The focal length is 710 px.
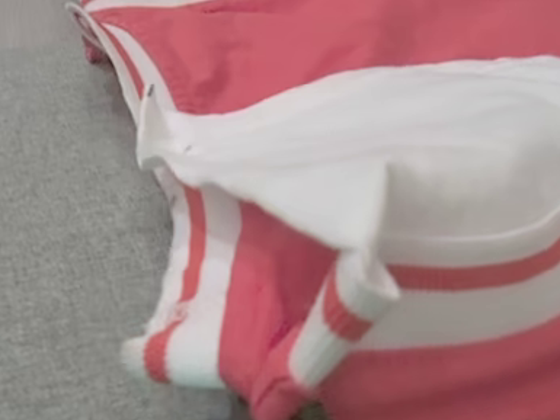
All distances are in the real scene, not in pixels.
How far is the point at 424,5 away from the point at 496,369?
19.4 centimetres

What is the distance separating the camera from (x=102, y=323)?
144 millimetres

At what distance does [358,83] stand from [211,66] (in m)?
0.057

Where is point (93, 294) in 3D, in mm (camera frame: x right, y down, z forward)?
(-40, 18, 151)

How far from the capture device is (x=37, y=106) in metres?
0.225

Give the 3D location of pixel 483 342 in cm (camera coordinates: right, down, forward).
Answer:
(3.3, 2.1, 11.5)

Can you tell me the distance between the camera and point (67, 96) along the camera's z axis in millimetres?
231

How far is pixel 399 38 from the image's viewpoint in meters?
0.254

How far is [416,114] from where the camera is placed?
0.155m

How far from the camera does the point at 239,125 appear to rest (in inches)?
6.83

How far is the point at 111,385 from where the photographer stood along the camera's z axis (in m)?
0.130

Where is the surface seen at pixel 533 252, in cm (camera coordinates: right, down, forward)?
(4.3, 0.7, 12.2)

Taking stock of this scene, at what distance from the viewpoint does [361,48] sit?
9.51 inches

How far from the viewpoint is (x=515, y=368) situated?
0.381 feet
